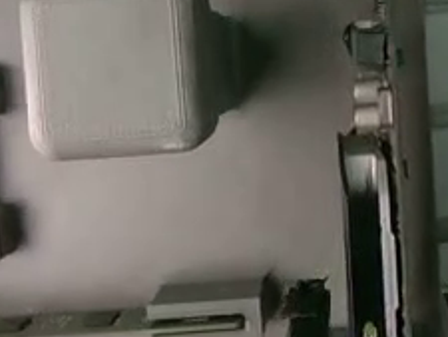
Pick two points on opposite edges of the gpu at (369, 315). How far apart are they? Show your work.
Real span ≈ 1.2 cm
Edge pixels: (350, 317), (400, 314)
Span in pixels = √((400 - 350)² + (317 - 314)²) = 50 px
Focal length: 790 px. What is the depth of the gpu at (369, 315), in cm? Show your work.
Depth = focal length · real span / span in pixels = 790 · 1.2 / 50 = 19.0 cm
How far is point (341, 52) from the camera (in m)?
0.26
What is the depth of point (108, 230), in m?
0.26
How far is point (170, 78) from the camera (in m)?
0.12
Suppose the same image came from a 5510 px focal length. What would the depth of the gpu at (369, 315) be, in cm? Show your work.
Depth = focal length · real span / span in pixels = 5510 · 1.2 / 50 = 132.2 cm
